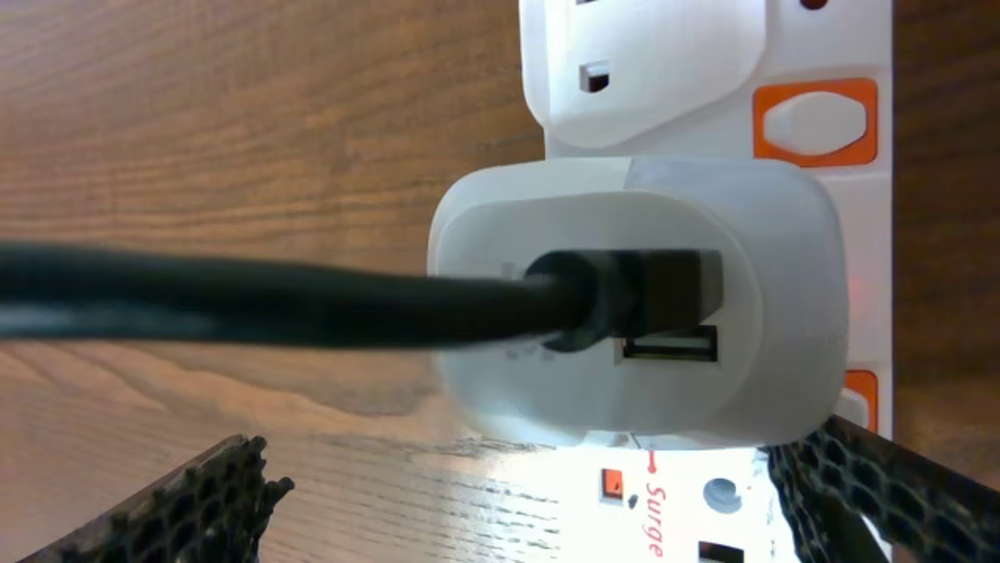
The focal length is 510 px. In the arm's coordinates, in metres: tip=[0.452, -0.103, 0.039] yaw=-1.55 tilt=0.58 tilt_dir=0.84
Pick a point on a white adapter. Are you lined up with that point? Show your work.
White adapter: at (741, 393)
Going straight down, the gripper lands at: (579, 394)
Offset right in the image ≈ 0.041 m
Offset up in the image ≈ 0.020 m
Image right, in the arm's axes = (cos(yaw), sin(yaw)) = (cos(-1.55), sin(-1.55)) = (0.021, -1.000)
Image up, in the arm's axes = (-sin(yaw), cos(yaw)) = (1.000, 0.021)
Move = offset right * image right + offset up * image up = 0.041 * (0.021, -1.000) + 0.020 * (1.000, 0.021) = (0.021, -0.041) m
Target = tip + move = (0.452, -0.103) + (0.021, -0.041) = (0.473, -0.144) m
Length of the move = sqrt(0.021^2 + (-0.041)^2) = 0.046 m
Lined up (within 0.02 m)? 0.046 >= 0.02, so no
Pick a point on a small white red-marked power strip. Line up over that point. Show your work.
Small white red-marked power strip: at (747, 78)
Going straight down, the gripper lands at: (579, 394)
Offset right in the image ≈ 0.042 m
Offset up in the image ≈ 0.073 m
Image right, in the arm's axes = (cos(yaw), sin(yaw)) = (cos(-1.55), sin(-1.55)) = (0.021, -1.000)
Image up, in the arm's axes = (-sin(yaw), cos(yaw)) = (1.000, 0.021)
Move = offset right * image right + offset up * image up = 0.042 * (0.021, -1.000) + 0.073 * (1.000, 0.021) = (0.074, -0.040) m
Target = tip + move = (0.452, -0.103) + (0.074, -0.040) = (0.526, -0.143) m
Length of the move = sqrt(0.074^2 + (-0.040)^2) = 0.084 m
Already lined up (within 0.02 m)? 0.084 >= 0.02, so no
